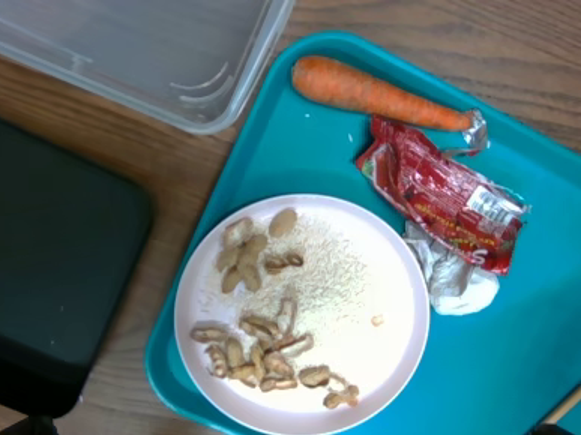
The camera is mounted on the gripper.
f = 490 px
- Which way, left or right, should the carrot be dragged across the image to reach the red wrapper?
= right
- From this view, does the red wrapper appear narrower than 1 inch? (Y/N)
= N
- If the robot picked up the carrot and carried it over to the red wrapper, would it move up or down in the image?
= down
